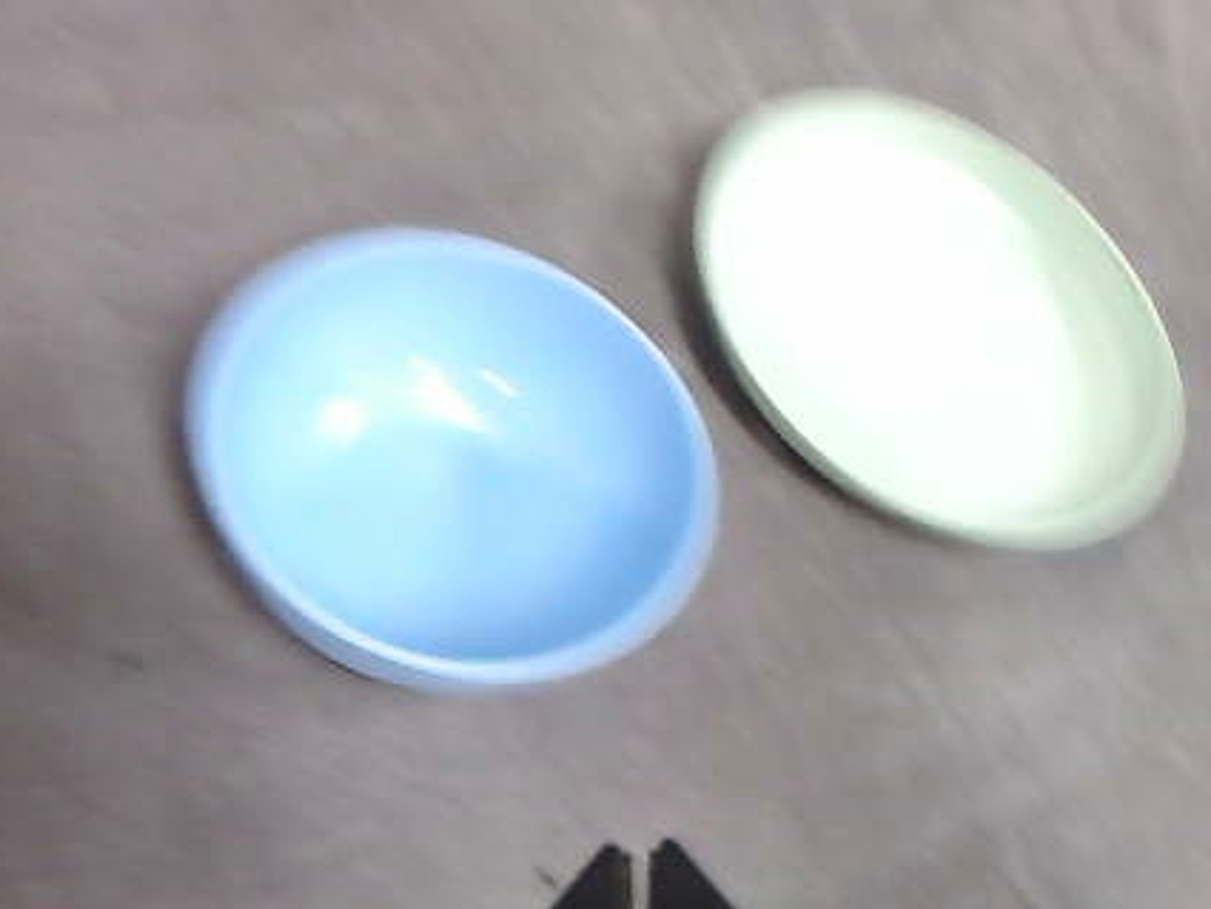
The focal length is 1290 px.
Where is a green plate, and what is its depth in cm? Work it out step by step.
Location: (941, 329)
Endpoints: (737, 126), (1132, 521)
Size in pixels = √((1132 − 737)² + (521 − 126)²) = 559 px
Real size ≈ 20.5 cm
Distance = focal length × real size / size in pixels = 1290 × 20.5 / 559 = 47.3 cm
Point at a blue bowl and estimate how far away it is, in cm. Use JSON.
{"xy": [454, 463], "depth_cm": 38.7}
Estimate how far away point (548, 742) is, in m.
0.368
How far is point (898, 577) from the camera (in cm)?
44.2
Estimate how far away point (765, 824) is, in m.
0.379
